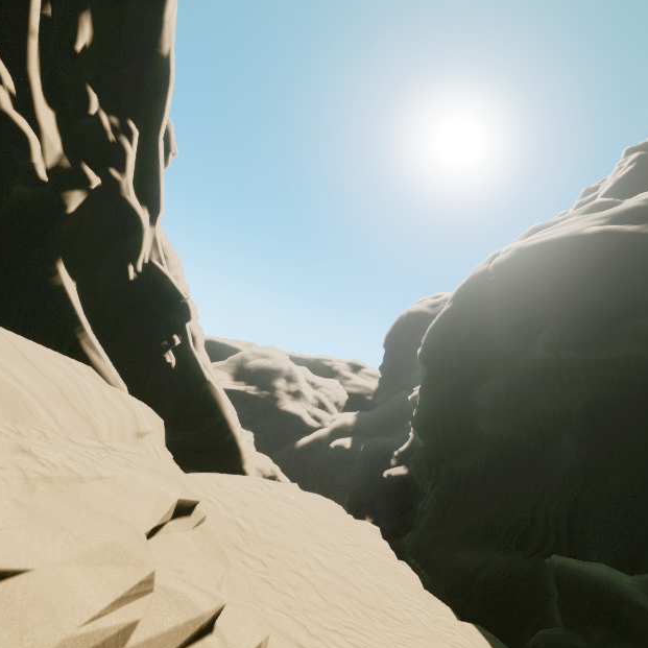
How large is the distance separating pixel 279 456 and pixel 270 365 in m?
19.4

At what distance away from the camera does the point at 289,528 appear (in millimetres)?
10495

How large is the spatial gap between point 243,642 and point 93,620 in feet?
5.48

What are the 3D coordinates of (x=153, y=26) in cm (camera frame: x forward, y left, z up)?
(1058, 533, 932)

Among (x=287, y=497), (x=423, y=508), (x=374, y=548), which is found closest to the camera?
(x=374, y=548)

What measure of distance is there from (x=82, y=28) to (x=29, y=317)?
8202mm

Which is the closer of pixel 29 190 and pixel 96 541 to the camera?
pixel 96 541

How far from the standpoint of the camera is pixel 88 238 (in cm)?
1213

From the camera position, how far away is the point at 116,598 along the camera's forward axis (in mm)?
2536

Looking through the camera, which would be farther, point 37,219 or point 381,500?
point 381,500

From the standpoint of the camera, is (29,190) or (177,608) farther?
(29,190)

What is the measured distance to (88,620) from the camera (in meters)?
2.30

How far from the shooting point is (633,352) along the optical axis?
18300 millimetres

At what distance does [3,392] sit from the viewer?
18.7ft

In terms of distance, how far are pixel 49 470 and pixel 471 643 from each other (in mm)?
10683

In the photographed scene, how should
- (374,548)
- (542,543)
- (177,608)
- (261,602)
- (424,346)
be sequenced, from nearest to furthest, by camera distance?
(177,608)
(261,602)
(374,548)
(542,543)
(424,346)

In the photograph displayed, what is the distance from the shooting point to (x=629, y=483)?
645 inches

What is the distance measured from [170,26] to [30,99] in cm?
533

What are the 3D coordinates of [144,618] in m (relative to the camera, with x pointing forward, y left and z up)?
(2.76, 1.48, -2.43)

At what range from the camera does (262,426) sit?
7573 centimetres

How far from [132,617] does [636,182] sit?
60.2 metres

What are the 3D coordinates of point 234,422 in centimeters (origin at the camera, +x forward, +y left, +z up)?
(2202, 590, -647)

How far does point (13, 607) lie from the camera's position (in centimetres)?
210
